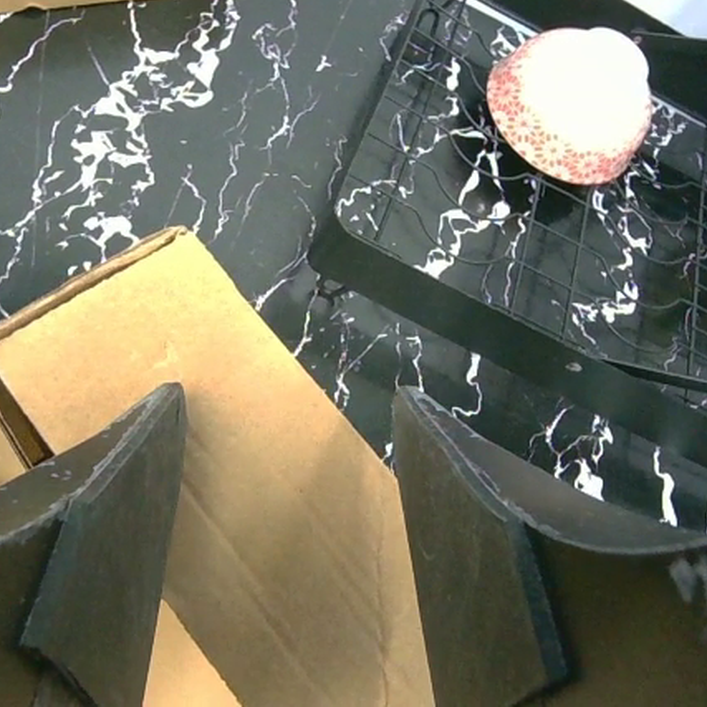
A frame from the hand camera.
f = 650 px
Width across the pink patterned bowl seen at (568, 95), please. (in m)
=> 0.102 meters.
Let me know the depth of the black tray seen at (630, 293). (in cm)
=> 44.9 centimeters.
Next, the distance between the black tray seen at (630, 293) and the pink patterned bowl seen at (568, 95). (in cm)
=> 14.4 centimeters.
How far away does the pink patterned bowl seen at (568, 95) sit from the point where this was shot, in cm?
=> 40.9 centimeters.
